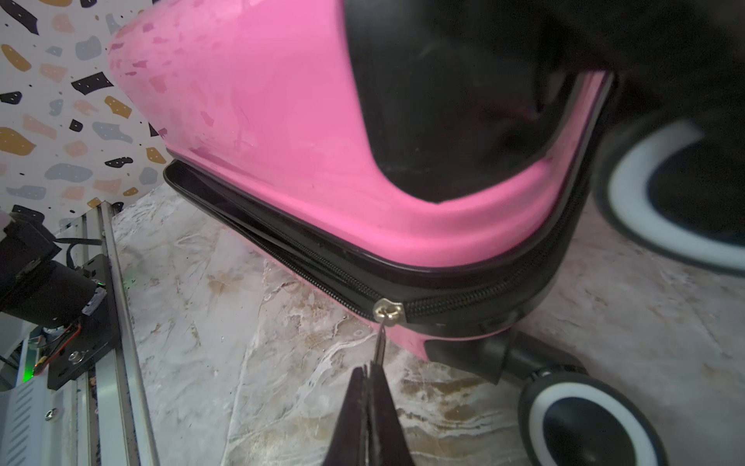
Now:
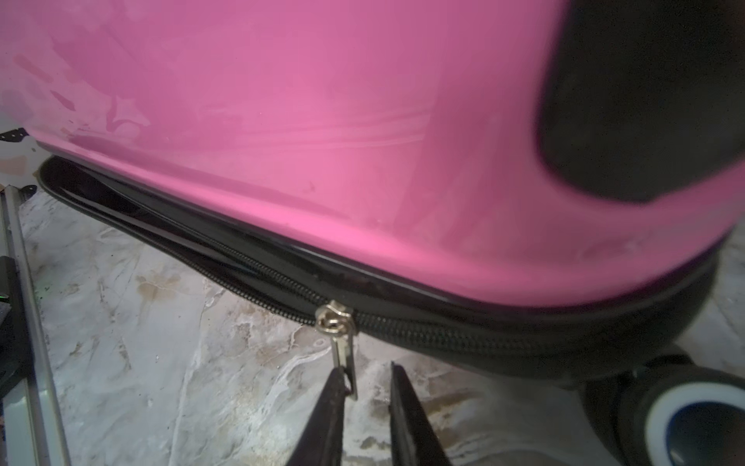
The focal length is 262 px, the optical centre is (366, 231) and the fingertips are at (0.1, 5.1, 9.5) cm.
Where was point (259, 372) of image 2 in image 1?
[307, 354]
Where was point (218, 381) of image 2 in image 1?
[273, 358]
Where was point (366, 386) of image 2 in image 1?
[397, 368]
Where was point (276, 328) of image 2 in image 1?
[322, 320]
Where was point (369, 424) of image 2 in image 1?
[399, 398]
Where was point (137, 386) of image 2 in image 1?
[205, 360]
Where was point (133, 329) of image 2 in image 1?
[203, 315]
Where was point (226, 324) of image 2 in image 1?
[280, 314]
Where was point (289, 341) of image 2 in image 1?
[333, 331]
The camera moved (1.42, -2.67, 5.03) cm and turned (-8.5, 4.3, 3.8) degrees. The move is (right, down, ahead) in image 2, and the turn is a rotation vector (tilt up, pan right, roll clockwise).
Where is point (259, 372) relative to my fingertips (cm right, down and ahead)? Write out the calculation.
Same point in image 1: (307, 354)
Lens distortion: small
Without the rotation = (307, 354) rotated by (8.5, -4.3, -3.8) degrees = (297, 315)
Shift in y = 315 - 372 = -57 px
Pixels from centre = 315 - 231 = 84 px
Depth = (focal length · move down - pixels from centre · move ahead) / shift = (262 · (-2.67) - 84 · 5.03) / (-57) = (-699.54 - 422.52) / (-57) = -1122.06 / (-57) = 19.7 cm
Right of the camera ≈ -8.0 cm
Down from the camera ≈ 10.0 cm
From the fingertips = (right, down, depth) - fingertips = (-8.0, 10.0, 19.7) - (0.1, 5.1, 9.5) = (-8.1, 4.9, 10.2) cm
Between the fingers? no
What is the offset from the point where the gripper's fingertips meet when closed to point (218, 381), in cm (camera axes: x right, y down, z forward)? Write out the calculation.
Same point in image 1: (273, 358)
Lens distortion: small
Without the rotation = (273, 358) rotated by (8.5, -4.3, -3.8) degrees = (264, 322)
Shift in y = 322 - 381 = -59 px
Pixels from centre = 322 - 231 = 91 px
Depth = (focal length · move down - pixels from centre · move ahead) / shift = (262 · (-2.67) - 91 · 5.03) / (-59) = (-699.54 - 457.73) / (-59) = -1157.27 / (-59) = 19.6 cm
Right of the camera ≈ -11.1 cm
Down from the camera ≈ 10.4 cm
From the fingertips = (right, down, depth) - fingertips = (-11.1, 10.4, 19.6) - (0.1, 5.1, 9.5) = (-11.2, 5.3, 10.1) cm
Between the fingers? no
